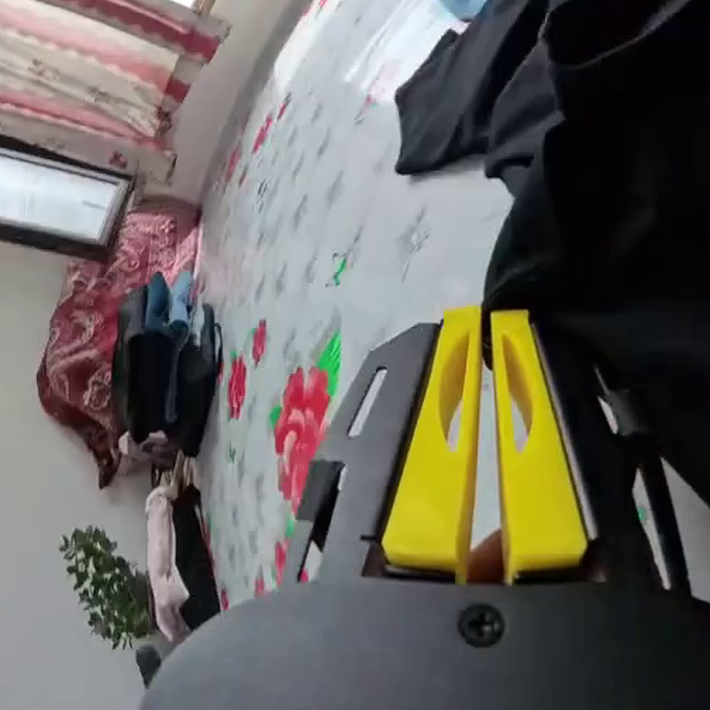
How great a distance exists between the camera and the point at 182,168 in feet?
6.104

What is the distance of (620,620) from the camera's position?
1.53 inches

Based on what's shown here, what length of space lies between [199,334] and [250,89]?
116.9 cm

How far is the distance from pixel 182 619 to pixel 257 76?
195.8 cm

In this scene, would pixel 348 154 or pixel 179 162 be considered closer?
pixel 348 154

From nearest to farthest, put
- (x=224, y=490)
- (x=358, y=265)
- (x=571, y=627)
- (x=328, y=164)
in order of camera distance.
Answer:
(x=571, y=627)
(x=358, y=265)
(x=328, y=164)
(x=224, y=490)

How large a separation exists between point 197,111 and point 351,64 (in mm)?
1369

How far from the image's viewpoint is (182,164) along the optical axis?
6.033 feet

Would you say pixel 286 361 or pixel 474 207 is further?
pixel 286 361

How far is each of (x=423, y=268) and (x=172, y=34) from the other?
1671 millimetres

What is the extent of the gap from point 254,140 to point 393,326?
114.9 cm

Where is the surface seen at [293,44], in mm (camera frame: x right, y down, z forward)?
(-282, -1040, 1123)

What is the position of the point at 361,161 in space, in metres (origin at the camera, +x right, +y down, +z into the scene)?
(-0.002, -0.260, 0.503)

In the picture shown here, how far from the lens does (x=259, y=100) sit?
1.317 metres

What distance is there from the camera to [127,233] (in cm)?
184.4

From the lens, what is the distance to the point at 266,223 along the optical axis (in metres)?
0.847

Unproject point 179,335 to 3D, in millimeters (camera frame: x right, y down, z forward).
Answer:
(-455, -41, 996)

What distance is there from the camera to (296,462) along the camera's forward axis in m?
0.533

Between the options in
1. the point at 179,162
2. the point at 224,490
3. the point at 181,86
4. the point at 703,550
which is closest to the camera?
the point at 703,550

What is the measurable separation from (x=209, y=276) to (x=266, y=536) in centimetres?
102.3

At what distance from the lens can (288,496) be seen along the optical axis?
1.806ft

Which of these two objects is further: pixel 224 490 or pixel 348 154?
pixel 224 490

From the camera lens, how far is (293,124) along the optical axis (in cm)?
84.6
